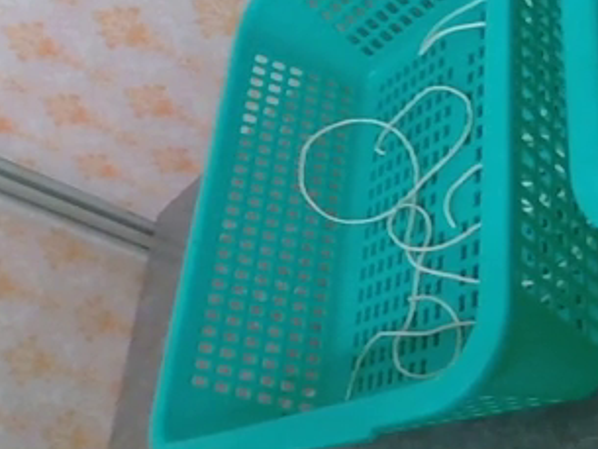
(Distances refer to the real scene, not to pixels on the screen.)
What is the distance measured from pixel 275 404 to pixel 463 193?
16.6 cm

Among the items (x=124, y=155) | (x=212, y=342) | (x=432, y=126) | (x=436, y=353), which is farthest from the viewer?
(x=124, y=155)

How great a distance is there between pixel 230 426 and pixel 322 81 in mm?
265

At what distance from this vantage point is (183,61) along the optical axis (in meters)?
0.704

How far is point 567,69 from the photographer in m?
0.254

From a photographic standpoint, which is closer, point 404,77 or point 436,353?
point 436,353

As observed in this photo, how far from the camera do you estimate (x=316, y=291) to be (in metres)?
0.497

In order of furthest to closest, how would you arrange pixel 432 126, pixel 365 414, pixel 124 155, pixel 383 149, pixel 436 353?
pixel 124 155 > pixel 383 149 > pixel 432 126 > pixel 436 353 > pixel 365 414

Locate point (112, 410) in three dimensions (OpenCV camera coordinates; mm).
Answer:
(-209, 209, 842)

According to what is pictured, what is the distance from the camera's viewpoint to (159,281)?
828mm

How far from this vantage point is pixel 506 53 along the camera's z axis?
0.285m

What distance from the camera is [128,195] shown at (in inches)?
35.23

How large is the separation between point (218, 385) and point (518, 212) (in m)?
0.246

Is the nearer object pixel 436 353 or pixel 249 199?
pixel 436 353

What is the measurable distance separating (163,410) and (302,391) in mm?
88

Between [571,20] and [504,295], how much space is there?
97 mm

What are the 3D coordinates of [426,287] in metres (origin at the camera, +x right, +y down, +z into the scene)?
(0.072, 0.036, 0.436)

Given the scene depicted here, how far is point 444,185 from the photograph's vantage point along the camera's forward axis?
0.458 m

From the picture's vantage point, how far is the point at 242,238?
0.492 metres

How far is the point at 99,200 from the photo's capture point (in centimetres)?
90.9

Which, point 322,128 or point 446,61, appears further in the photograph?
point 322,128

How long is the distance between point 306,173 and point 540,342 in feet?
0.914

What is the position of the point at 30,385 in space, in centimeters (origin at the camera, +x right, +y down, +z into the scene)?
(-28.6, 17.1, 79.8)
